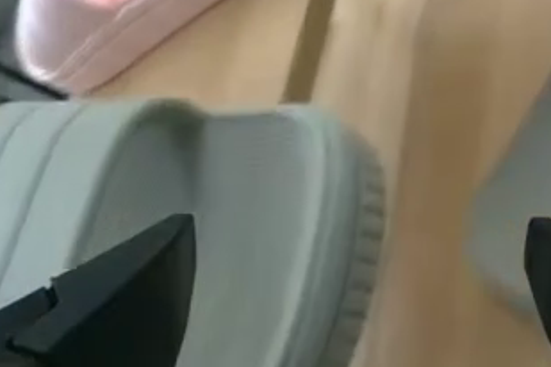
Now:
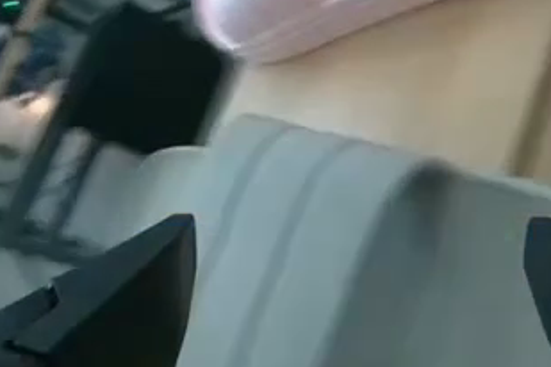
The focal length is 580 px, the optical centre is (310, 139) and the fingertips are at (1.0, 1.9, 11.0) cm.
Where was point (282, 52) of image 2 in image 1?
[97, 76]
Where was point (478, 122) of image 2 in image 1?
[250, 99]
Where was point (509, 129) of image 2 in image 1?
[275, 96]
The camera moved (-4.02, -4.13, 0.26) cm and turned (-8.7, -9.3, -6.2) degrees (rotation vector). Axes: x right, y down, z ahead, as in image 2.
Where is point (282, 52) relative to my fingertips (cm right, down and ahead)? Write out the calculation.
Same point in image 1: (97, 76)
Lens distortion: small
Without the rotation = (97, 76) rotated by (8.7, 9.3, 6.2) degrees = (206, -28)
Parallax in y = -28 - 52 = -80 px
Pixels from centre = -28 - 139 = -167 px
Depth = (focal length * move down - pixels from centre * move ahead) / parallax = (580 * (-4.13) - (-167) * 0.26) / (-80) = (-2395.4 - (-43.42)) / (-80) = -2351.98 / (-80) = 29.4 cm
Right of the camera = (x - centre x) * depth / focal length = (282 - 310) * 29.4 / 580 = -1.4 cm
Down from the camera = (y - centre y) * depth / focal length = (52 - 139) * 29.4 / 580 = -4.4 cm
From the fingertips = (right, down, depth) - fingertips = (-1.4, -4.4, 29.4) - (1.0, 1.9, 11.0) = (-2.4, -6.3, 18.4) cm
Between the fingers? no
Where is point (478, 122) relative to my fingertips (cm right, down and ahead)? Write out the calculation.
Same point in image 1: (250, 99)
Lens distortion: small
Without the rotation = (250, 99) rotated by (8.7, 9.3, 6.2) degrees = (354, 8)
Parallax in x = 354 - 478 = -124 px
Pixels from centre = 354 - 310 = 44 px
Depth = (focal length * move right - pixels from centre * move ahead) / parallax = (580 * (-4.02) - 44 * 0.26) / (-124) = (-2331.6 - 11.44) / (-124) = -2343.04 / (-124) = 18.9 cm
Right of the camera = (x - centre x) * depth / focal length = (478 - 310) * 18.9 / 580 = 5.5 cm
Down from the camera = (y - centre y) * depth / focal length = (122 - 139) * 18.9 / 580 = -0.6 cm
From the fingertips = (right, down, depth) - fingertips = (5.5, -0.6, 18.9) - (1.0, 1.9, 11.0) = (4.5, -2.5, 7.9) cm
Between the fingers? no
